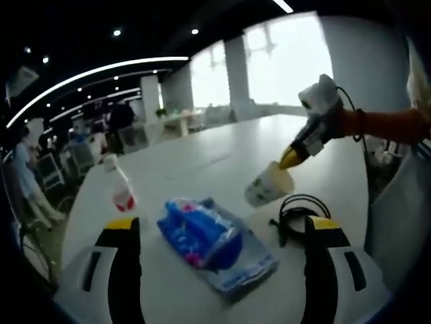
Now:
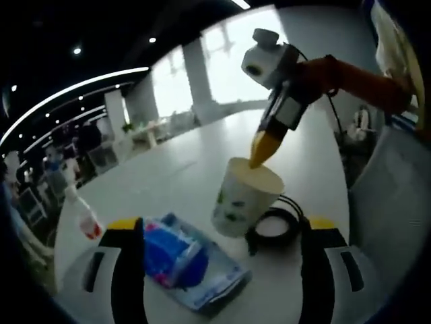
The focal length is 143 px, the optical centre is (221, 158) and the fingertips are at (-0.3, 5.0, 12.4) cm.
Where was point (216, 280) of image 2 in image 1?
[248, 265]
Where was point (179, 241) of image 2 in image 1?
[217, 225]
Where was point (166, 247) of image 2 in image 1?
[205, 228]
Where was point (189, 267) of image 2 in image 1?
[224, 250]
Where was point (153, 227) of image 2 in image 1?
[190, 209]
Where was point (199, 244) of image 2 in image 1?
[236, 229]
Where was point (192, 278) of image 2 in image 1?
[225, 261]
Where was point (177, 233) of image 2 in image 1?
[215, 217]
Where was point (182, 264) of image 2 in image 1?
[218, 247]
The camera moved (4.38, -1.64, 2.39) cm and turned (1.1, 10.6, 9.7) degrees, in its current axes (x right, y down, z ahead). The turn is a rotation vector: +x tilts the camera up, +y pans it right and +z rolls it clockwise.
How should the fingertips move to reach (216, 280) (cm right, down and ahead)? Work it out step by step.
Match in image 1: (248, 265)
Lens distortion: too large to triangulate
Depth ~ 15.2 cm
Right of the camera ~ -0.7 cm
Down from the camera ~ 17.8 cm
Offset = (right, down, depth) - fingertips = (-0.7, 17.8, 15.2) - (-0.3, 5.0, 12.4) = (-0.4, 12.8, 2.8) cm
Between the fingers? no
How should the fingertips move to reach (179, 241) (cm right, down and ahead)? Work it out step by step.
Match in image 1: (217, 225)
Lens distortion: too large to triangulate
Depth ~ 20.9 cm
Right of the camera ~ -7.2 cm
Down from the camera ~ 14.4 cm
Offset = (right, down, depth) - fingertips = (-7.2, 14.4, 20.9) - (-0.3, 5.0, 12.4) = (-6.9, 9.4, 8.5) cm
Between the fingers? no
